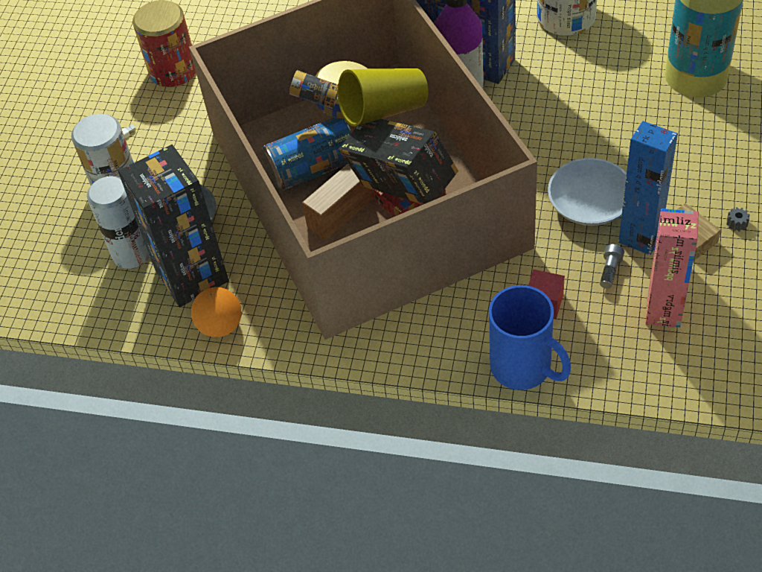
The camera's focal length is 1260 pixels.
I'd like to know the distance between the can at (x=117, y=223) and the box at (x=399, y=160). A rough figure will do. Answer: about 0.4m
Tell me the distance from the viewpoint to the box at (x=399, y=160). A rough figure will do. Answer: about 1.5m
The bowl at (x=588, y=191) to the block at (x=335, y=202), how far? A rough figure will do. Answer: about 0.3m
I want to know how far point (x=304, y=104) is from the camera. A rough figure will do. Answer: about 1.8m
Depth reading at the can at (x=117, y=223)? A rough figure will do. Answer: about 1.6m
Are the camera and the bowl at (x=588, y=191) separated by more than 0.78m? Answer: yep
How far back from the lens is the block at (x=335, y=202)? A rough figure will do. Answer: about 1.6m
Need the farther of point (x=472, y=410) and point (x=672, y=214) from the camera. Answer: point (x=472, y=410)
